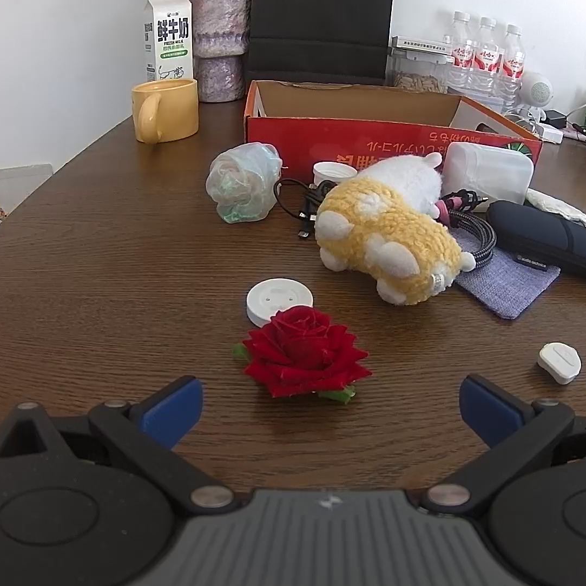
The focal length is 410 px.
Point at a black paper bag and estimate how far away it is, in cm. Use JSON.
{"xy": [320, 16], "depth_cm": 62.1}
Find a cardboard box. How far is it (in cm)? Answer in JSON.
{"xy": [356, 126], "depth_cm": 36.6}
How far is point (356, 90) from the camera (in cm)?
55.5
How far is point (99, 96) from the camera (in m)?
0.764
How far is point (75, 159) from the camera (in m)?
0.454
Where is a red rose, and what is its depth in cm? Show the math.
Pixel: (299, 353)
Edges: (250, 355), (352, 344)
Span in pixels = sqrt((352 - 250)^2 + (355 - 344)^2) = 103 px
True span: about 5.0 cm
Depth = focal length * true span / span in pixels = 410 * 5.0 / 103 = 19.9 cm
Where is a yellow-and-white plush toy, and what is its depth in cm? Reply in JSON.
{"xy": [377, 226], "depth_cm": 24.6}
